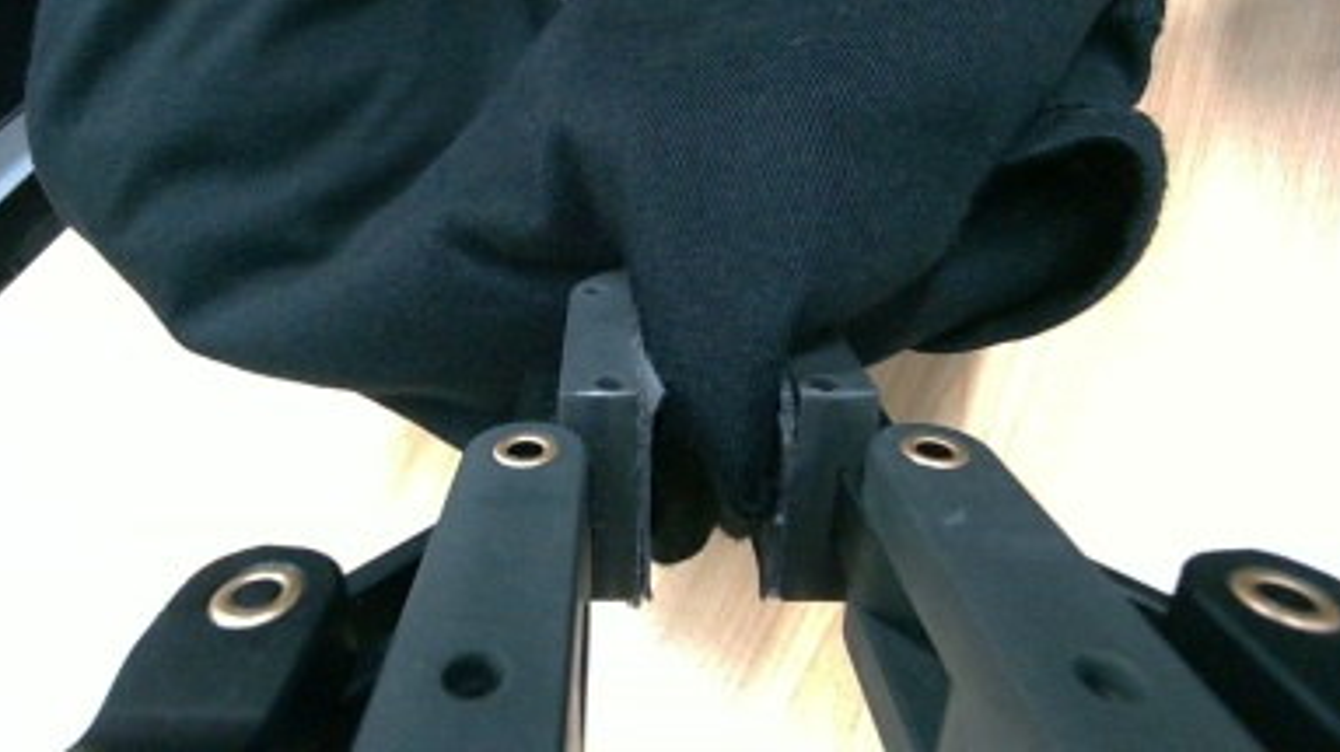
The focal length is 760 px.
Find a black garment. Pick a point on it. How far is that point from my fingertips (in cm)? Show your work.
Where the fingertips would meet: pixel (690, 346), depth ≈ 11.2 cm
Black garment: pixel (379, 127), depth ≈ 15.6 cm
Forward = object depth − fingertip depth = 15.6 − 11.2 = 4.4 cm
Right of the fingertips ≈ -6.0 cm
Down from the fingertips ≈ -4.4 cm
Straight-line distance = √(forward² + right² + down²) = √(4.4² + (-6.0)² + (-4.4)²) = 8.6 cm
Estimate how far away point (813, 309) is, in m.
0.09
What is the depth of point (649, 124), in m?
0.10
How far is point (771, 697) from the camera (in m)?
0.17
